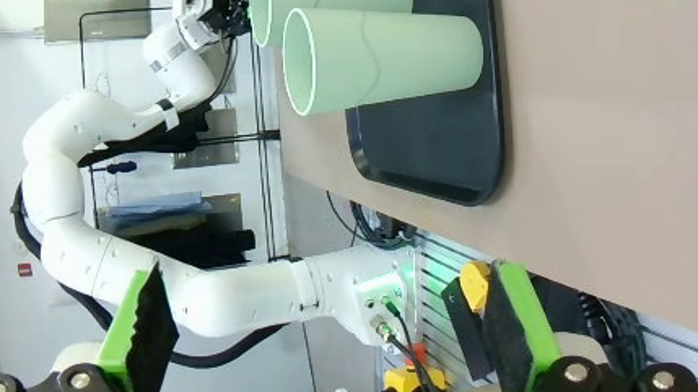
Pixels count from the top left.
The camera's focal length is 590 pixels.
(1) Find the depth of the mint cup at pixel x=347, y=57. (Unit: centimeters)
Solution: 44.5 centimetres
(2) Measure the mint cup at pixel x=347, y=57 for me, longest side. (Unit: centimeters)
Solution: 17.2 centimetres
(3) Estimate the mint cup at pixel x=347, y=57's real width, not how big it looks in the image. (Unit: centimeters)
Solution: 7.1 centimetres
